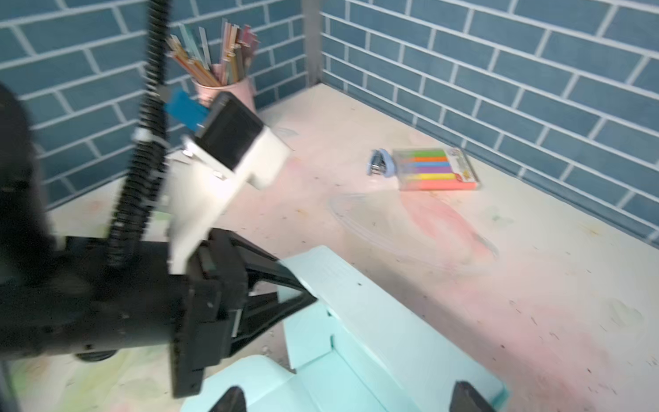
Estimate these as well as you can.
the spot at (279, 82) camera distance - 0.80 m.
the spot at (497, 326) z-depth - 0.36 m.
shallower of the spot at (306, 74) and the spot at (211, 303) - The spot at (211, 303).
the spot at (460, 177) camera distance - 0.52 m.
estimated depth of the spot at (153, 303) - 0.16 m.
the spot at (432, 347) range from camera - 0.14 m.
